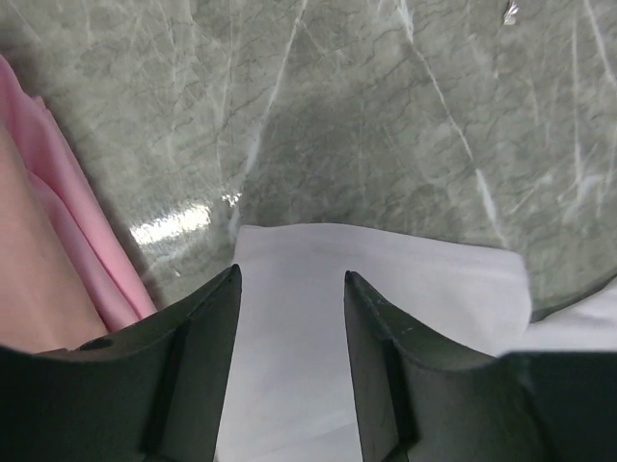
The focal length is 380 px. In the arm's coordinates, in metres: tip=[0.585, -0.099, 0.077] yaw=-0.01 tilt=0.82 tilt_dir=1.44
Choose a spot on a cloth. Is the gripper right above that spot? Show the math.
Cloth: pixel (56, 180)
Where the gripper would land: (283, 258)
Gap right in the picture ≈ -0.105 m
Gap up in the picture ≈ 0.039 m
Picture right, in the arm's axes = (cos(yaw), sin(yaw)) = (cos(-0.01), sin(-0.01)) = (1.000, -0.010)
Picture up, in the arm's axes = (-sin(yaw), cos(yaw)) = (0.010, 1.000)
Move = gap right × picture right + gap up × picture up = -0.105 × (1.000, -0.010) + 0.039 × (0.010, 1.000) = (-0.105, 0.040) m
Target = tip + move = (0.585, -0.099) + (-0.105, 0.040) = (0.480, -0.059) m
Distance to move = √((-0.105)² + 0.040²) = 0.112 m
Lined up (within 0.02 m)? 0.112 ≥ 0.02, so no
